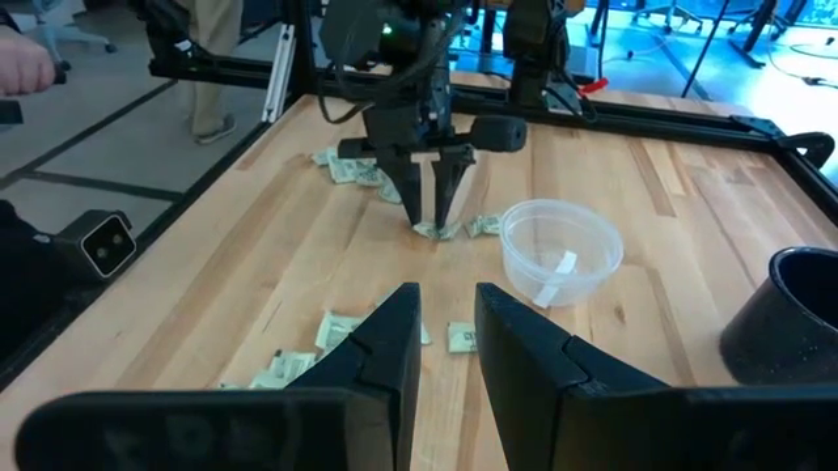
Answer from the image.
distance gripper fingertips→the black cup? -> roughly 310 mm
